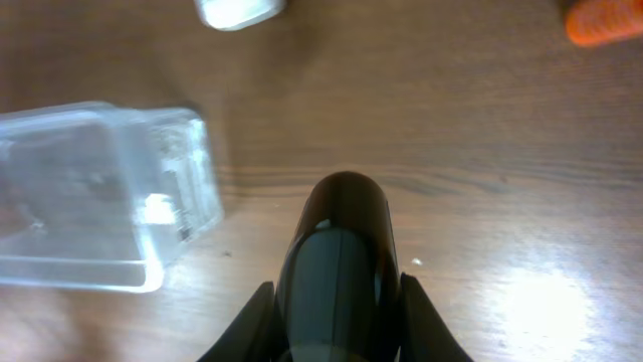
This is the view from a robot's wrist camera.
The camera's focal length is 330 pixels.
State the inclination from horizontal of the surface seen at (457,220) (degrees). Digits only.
0
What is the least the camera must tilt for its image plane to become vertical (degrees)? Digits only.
66
